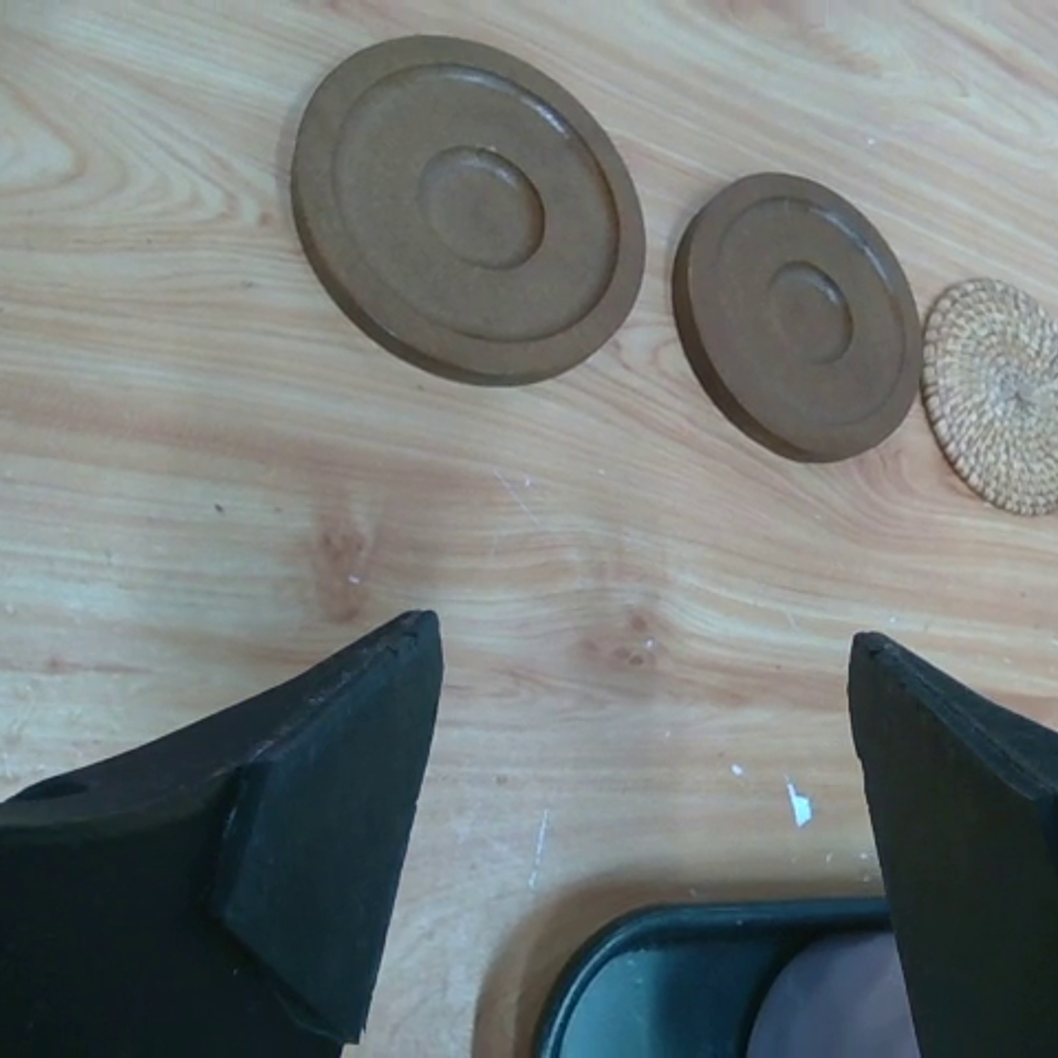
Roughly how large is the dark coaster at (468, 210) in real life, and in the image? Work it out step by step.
Real size ≈ 10.8 cm
Edges: (330, 75), (599, 345)
Size in the image = √((599 − 330)² + (345 − 75)²) = 381 px
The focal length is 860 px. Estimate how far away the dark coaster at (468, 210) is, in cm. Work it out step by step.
Depth = focal length × real size / size in the image = 860 × 10.8 / 381 = 24.4 cm
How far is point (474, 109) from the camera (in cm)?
26.6
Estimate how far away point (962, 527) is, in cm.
35.1
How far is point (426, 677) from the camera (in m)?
0.14
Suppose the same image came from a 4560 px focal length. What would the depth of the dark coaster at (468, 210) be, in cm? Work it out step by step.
Depth = focal length × real size / size in the image = 4560 × 10.8 / 381 = 129.3 cm
